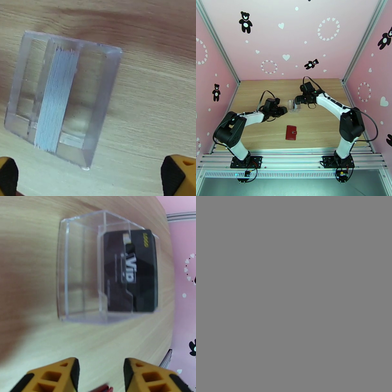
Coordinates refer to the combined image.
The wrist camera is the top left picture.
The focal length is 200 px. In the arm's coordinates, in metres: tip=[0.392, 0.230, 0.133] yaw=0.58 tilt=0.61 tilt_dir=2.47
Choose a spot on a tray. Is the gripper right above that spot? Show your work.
Tray: pixel (101, 88)
Going straight down, the gripper lands at: (114, 126)
Error right in the image ≈ -0.014 m
Error up in the image ≈ 0.043 m
Image right, in the arm's axes = (cos(yaw), sin(yaw)) = (cos(0.58), sin(0.58)) = (0.836, 0.548)
Image up, in the arm's axes = (-sin(yaw), cos(yaw)) = (-0.548, 0.836)
Move = error right × image right + error up × image up = -0.014 × (0.836, 0.548) + 0.043 × (-0.548, 0.836) = (-0.035, 0.028) m
New position = tip + move = (0.392, 0.230) + (-0.035, 0.028) = (0.357, 0.258) m
Length of the move = √((-0.035)² + 0.028²) = 0.045 m
Lined up (within 0.02 m)? 0.045 ≥ 0.02, so no
